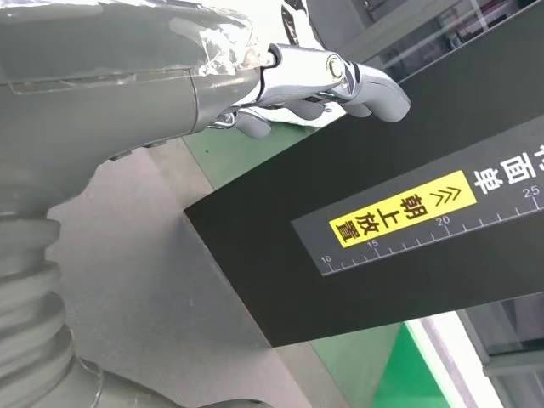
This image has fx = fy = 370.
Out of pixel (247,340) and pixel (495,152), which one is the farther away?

Pixel (247,340) is deeper.

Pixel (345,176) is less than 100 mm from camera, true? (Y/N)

N

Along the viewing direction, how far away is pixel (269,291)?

It's roughly 269 mm from the lens.

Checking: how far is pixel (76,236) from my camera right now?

That's 218 mm.

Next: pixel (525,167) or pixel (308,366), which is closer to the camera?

Pixel (525,167) is closer.

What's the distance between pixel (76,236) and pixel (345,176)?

It's about 157 mm.

